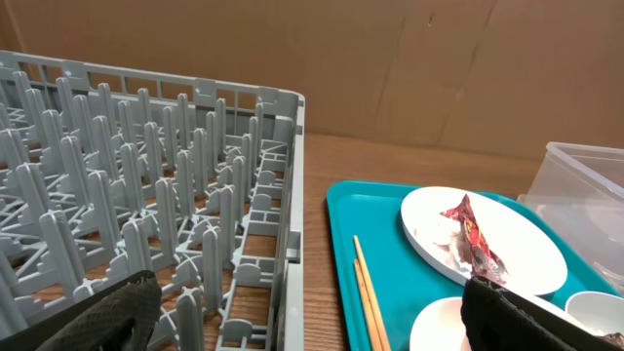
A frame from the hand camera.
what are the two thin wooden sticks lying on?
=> the teal tray
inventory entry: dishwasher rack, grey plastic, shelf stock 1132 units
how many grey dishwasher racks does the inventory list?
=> 1132 units
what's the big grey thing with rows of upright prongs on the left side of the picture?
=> a dish rack
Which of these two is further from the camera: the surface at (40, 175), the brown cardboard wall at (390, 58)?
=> The brown cardboard wall at (390, 58).
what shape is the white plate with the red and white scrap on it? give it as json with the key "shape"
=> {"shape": "round"}
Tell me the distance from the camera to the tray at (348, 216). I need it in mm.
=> Roughly 400 millimeters.
